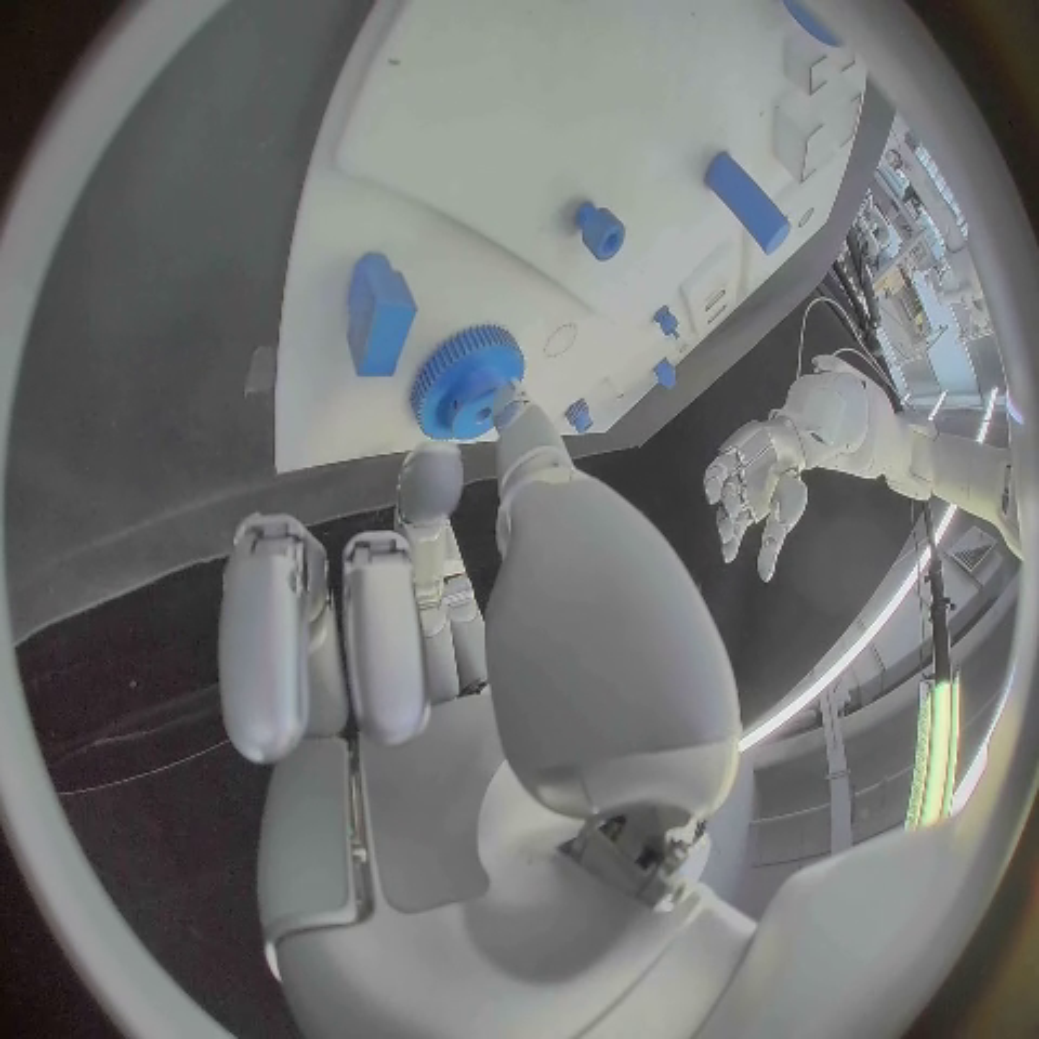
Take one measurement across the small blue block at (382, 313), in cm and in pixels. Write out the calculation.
Actual size ≈ 3.1 cm
Opposite edges: (382, 254), (382, 375)
Apparent size = 375 − 254 = 121 px
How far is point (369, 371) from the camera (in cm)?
7.6
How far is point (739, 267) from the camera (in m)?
0.170
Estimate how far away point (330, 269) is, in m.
0.065
